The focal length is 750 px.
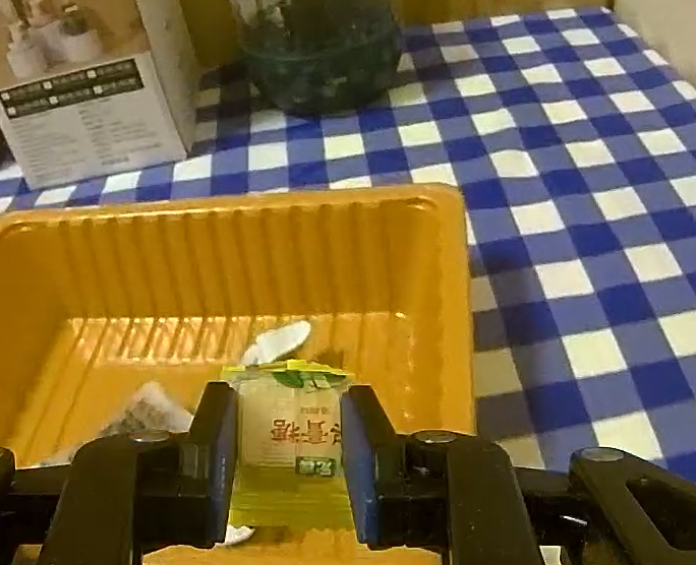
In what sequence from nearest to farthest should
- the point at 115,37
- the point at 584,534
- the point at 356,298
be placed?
the point at 584,534
the point at 356,298
the point at 115,37

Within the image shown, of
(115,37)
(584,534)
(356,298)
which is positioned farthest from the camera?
(115,37)

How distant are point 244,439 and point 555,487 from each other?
2.28 inches

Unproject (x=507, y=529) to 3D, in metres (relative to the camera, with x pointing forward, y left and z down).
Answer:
(0.075, -0.017, 0.026)

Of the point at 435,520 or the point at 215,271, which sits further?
the point at 215,271

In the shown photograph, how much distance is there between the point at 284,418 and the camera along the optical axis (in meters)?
0.132

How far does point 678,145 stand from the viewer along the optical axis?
0.479 meters

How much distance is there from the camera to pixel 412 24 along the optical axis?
0.648m

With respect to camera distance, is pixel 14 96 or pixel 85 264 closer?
pixel 85 264

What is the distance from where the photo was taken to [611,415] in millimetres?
338

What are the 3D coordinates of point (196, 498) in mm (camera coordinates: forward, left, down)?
(91, 18, 27)

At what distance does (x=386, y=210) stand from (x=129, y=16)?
231mm

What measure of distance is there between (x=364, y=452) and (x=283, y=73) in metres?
0.457

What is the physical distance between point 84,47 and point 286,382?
41.6cm

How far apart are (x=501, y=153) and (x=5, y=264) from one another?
321 millimetres

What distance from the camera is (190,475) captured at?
0.314ft

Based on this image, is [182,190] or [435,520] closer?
[435,520]

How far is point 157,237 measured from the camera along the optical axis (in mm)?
399

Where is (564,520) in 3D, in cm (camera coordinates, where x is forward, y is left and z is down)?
(8.8, -2.7, 2.9)

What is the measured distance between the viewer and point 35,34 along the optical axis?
463mm

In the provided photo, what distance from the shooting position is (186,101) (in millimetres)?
567

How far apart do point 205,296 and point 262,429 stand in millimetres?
291

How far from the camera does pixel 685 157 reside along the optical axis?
46.8cm
